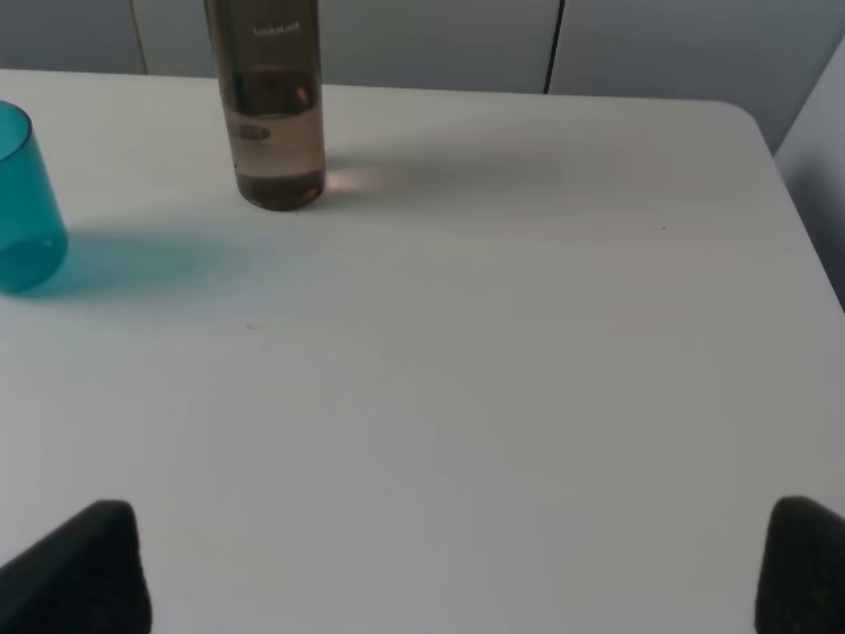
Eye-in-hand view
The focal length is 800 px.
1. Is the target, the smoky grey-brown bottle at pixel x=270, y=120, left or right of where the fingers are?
The smoky grey-brown bottle at pixel x=270, y=120? left.
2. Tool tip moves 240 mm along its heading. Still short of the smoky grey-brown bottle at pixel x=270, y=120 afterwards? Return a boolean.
True
